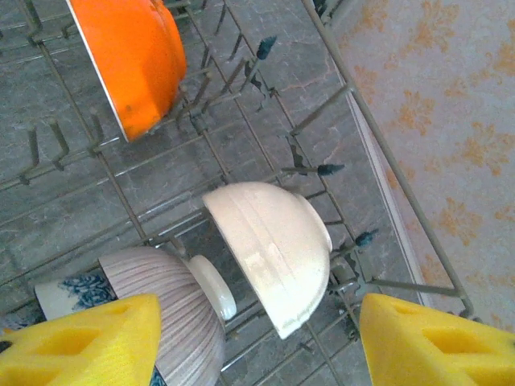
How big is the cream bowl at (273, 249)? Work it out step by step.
Real span ~ 9.2 cm
Edge pixels: (246, 183), (316, 306)
Span in the image = sqrt((316 - 246)**2 + (306 - 183)**2) = 142 px
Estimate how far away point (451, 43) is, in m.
0.325
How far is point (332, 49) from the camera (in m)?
0.196
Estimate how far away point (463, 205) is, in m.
0.360
